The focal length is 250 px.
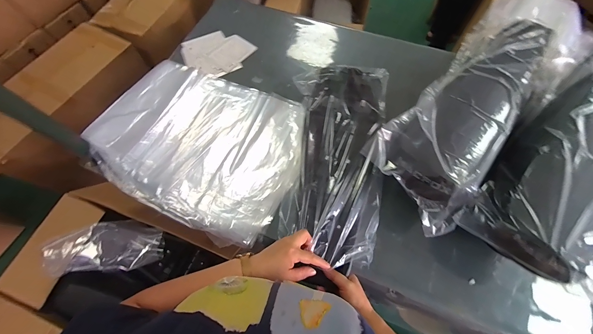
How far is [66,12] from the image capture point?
126.6cm

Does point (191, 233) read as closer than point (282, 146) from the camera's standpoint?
No

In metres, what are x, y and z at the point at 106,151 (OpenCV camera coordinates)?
(-0.521, -0.043, 0.688)

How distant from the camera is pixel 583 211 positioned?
448 millimetres

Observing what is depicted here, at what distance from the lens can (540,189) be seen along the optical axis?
483 mm

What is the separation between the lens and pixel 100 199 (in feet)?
3.11

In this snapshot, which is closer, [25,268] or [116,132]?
[116,132]

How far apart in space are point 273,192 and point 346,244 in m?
0.24

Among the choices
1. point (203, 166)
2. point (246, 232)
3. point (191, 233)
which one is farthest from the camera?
point (191, 233)

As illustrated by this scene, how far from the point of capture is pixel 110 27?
118.1 cm

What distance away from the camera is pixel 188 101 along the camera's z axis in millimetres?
762

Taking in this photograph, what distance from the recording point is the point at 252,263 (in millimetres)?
442

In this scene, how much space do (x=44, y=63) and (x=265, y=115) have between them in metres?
1.17

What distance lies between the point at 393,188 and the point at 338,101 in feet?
0.92

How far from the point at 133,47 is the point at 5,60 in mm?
540

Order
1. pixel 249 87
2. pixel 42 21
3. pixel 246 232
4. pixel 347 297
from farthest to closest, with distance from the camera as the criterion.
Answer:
pixel 42 21 → pixel 249 87 → pixel 246 232 → pixel 347 297

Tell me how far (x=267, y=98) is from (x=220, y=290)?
599mm

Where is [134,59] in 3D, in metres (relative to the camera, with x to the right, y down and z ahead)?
(-0.796, -0.529, 1.235)

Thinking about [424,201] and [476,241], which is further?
[476,241]

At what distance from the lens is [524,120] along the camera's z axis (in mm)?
606

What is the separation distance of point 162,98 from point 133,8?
872 mm

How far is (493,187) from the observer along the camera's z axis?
0.53 metres

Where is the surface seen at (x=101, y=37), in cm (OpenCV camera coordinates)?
(-91.7, -60.8, 118.0)
